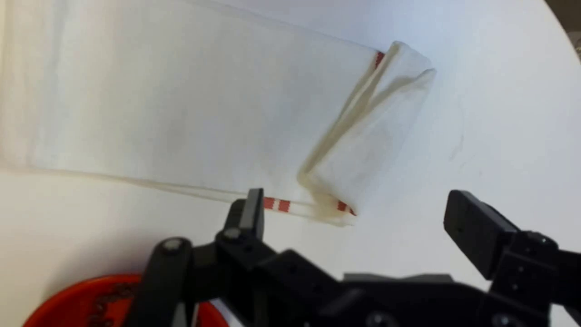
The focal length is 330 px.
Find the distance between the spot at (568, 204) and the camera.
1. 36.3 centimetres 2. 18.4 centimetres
1
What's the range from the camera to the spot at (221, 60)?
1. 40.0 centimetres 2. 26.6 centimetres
2
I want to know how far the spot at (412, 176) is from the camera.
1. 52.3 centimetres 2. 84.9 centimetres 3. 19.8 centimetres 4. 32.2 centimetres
4
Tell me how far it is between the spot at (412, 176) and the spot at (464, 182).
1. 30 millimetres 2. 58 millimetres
2
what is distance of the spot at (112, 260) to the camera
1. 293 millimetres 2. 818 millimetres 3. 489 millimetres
1
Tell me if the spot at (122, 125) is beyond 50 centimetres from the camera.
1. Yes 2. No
2
